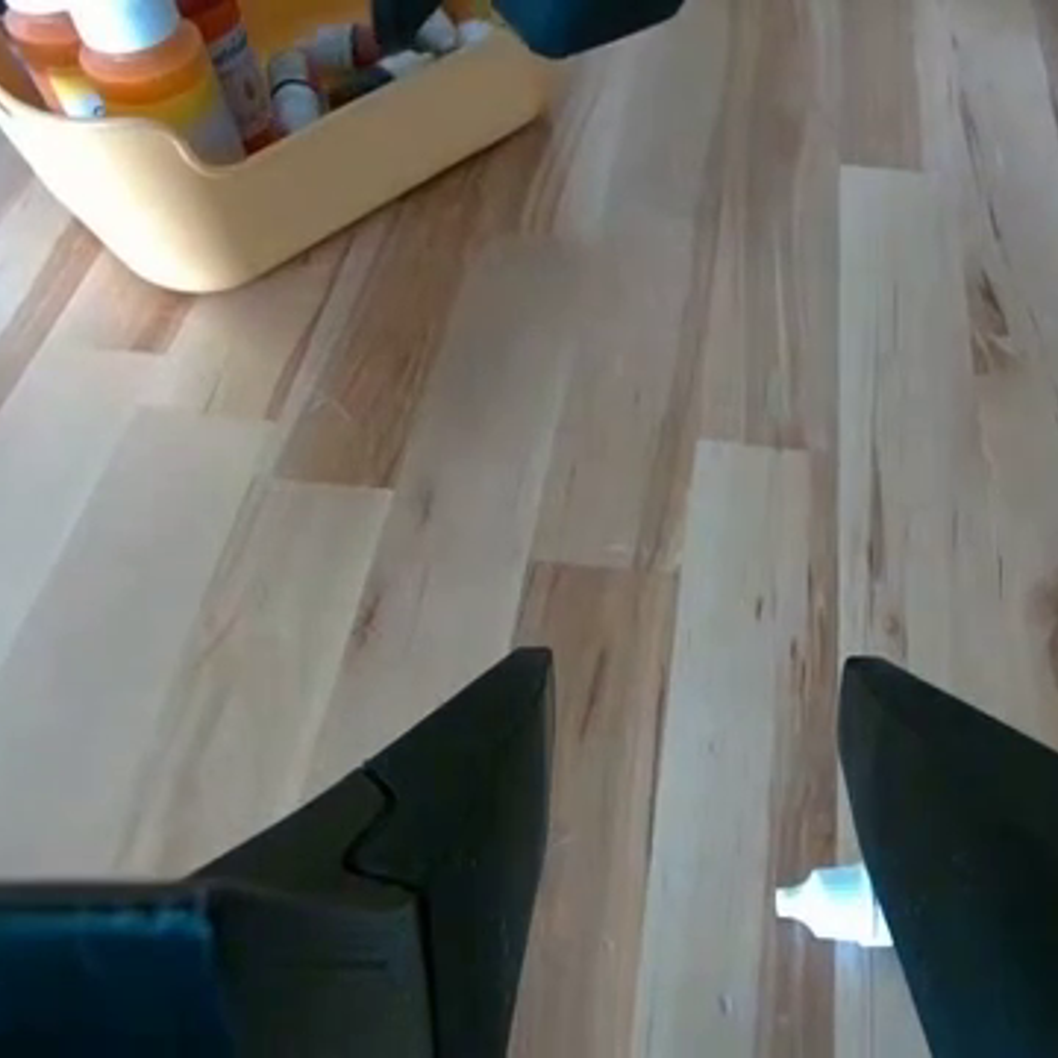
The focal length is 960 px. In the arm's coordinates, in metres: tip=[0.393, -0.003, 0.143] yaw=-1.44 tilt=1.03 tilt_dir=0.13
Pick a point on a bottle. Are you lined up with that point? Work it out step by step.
Bottle: pixel (157, 98)
Going straight down, the gripper lands at: (676, 994)
Error right in the picture ≈ -0.147 m
Error up in the picture ≈ 0.216 m
Picture right, in the arm's axes = (cos(yaw), sin(yaw)) = (cos(-1.44), sin(-1.44)) = (0.130, -0.991)
Picture up, in the arm's axes = (-sin(yaw), cos(yaw)) = (0.991, 0.130)
Move = error right × picture right + error up × picture up = -0.147 × (0.130, -0.991) + 0.216 × (0.991, 0.130) = (0.195, 0.174) m
Target = tip + move = (0.393, -0.003) + (0.195, 0.174) = (0.588, 0.171) m
Distance to move = √(0.195² + 0.174²) = 0.261 m
Lined up (within 0.02 m)? 0.261 ≥ 0.02, so no
